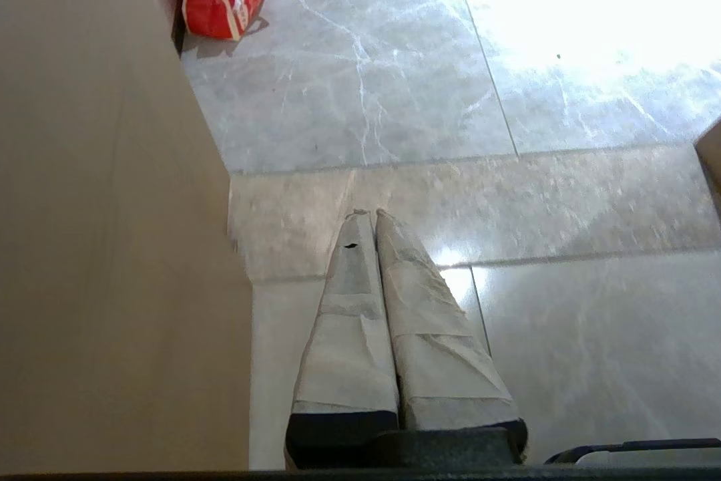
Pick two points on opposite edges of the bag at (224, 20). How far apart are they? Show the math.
Physical size ≈ 17.0 cm
Edges: (185, 20), (250, 20)
Size in the image = 250 - 185 = 65 px
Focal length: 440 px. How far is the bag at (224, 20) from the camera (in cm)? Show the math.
Distance = focal length · physical size / size in the image = 440 · 17.0 / 65 = 115.1 cm
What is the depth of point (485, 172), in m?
0.901
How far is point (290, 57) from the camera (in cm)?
110.2
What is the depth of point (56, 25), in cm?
28.7
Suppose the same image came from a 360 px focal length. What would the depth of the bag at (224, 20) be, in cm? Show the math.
Distance = focal length · physical size / size in the image = 360 · 17.0 / 65 = 94.2 cm
